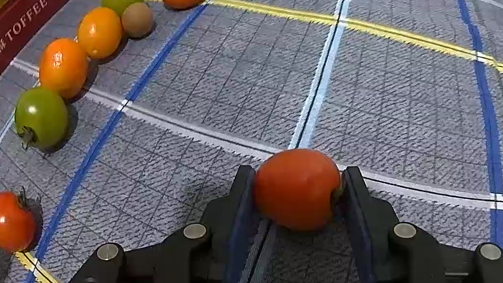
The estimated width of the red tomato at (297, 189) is 32 mm.
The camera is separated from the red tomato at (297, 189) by 98 mm.
